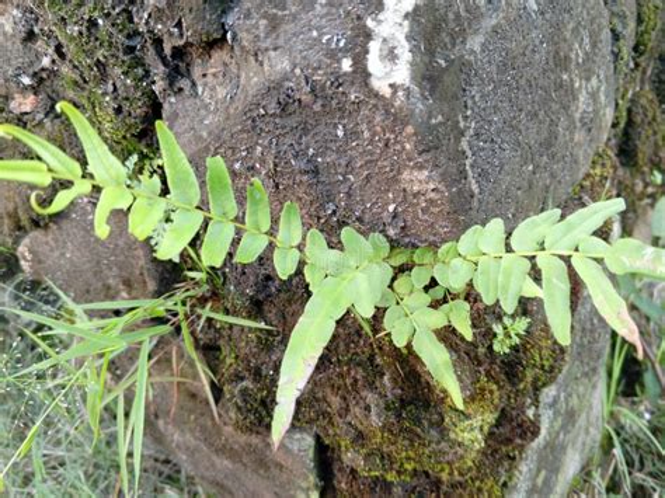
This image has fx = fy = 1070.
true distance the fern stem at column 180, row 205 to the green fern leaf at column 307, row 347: 9 centimetres
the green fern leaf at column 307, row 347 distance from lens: 51 centimetres
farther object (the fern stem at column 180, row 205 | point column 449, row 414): Point column 449, row 414
